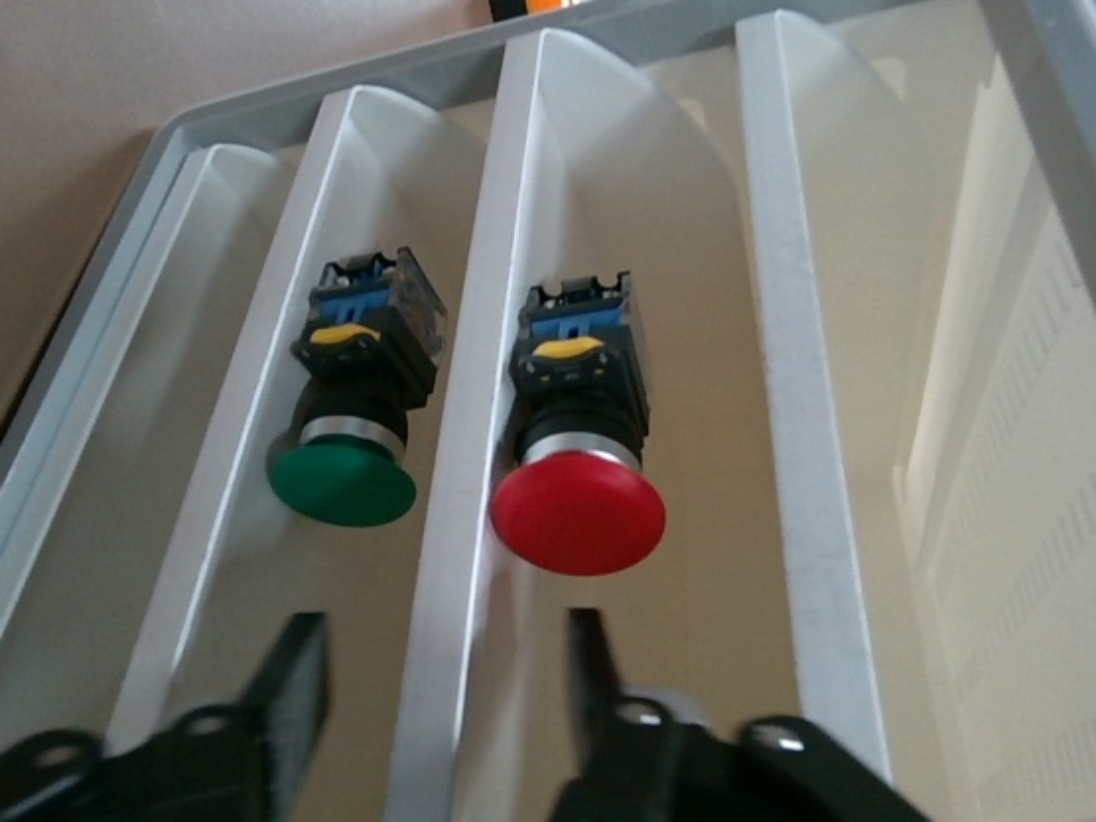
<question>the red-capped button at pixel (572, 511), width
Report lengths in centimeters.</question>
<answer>4</answer>
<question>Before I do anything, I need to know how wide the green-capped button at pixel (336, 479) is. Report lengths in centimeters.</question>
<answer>4</answer>
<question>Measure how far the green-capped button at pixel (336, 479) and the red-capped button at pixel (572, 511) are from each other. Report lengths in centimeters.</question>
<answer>7</answer>
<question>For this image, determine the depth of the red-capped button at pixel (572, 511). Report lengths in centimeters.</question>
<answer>16</answer>
